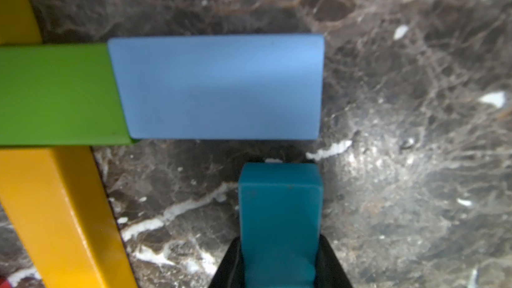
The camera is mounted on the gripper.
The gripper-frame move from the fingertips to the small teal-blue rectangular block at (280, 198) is 0.2 cm right, 3.5 cm up and 0.8 cm back.
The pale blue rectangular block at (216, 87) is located 7.2 cm from the end effector's fingertips.
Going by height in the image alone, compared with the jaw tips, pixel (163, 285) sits lower.
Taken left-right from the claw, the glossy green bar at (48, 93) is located 6.8 cm left.
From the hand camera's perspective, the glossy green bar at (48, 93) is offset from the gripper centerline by 6.8 cm up.
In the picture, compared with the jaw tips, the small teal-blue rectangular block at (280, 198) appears higher.
